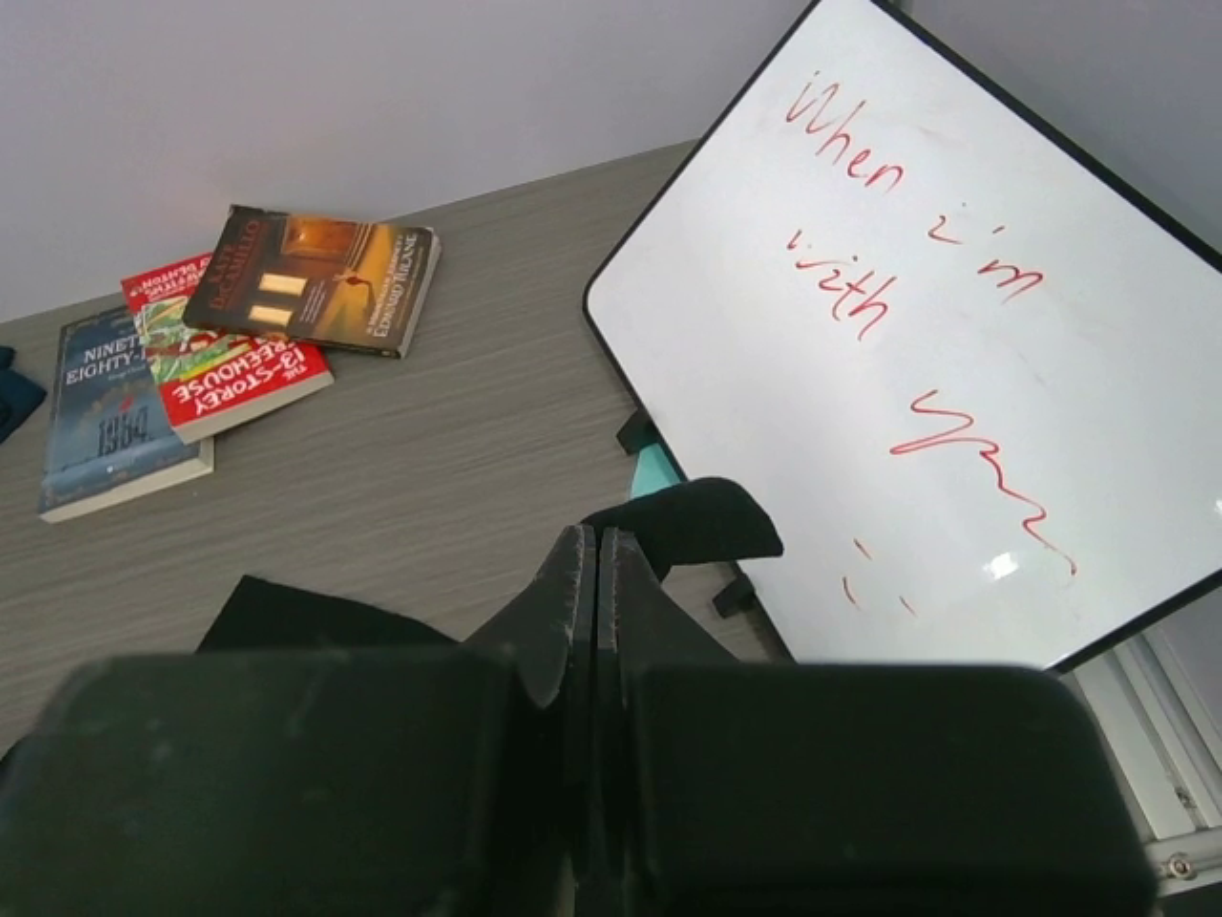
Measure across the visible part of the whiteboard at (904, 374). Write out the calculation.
Real size ≈ 41.0 cm
Edges: (669, 186), (1185, 599)
Apparent size = √((1185 − 669)² + (599 − 186)²) = 661 px
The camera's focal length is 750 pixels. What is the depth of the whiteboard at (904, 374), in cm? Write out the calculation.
Depth = focal length × real size ÷ apparent size = 750 × 41.0 ÷ 661 = 46.5 cm
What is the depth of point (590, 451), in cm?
57.6
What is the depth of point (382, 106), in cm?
63.3
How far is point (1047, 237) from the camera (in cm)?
38.1
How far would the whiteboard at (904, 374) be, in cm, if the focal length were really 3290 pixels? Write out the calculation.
Depth = focal length × real size ÷ apparent size = 3290 × 41.0 ÷ 661 = 204.1 cm
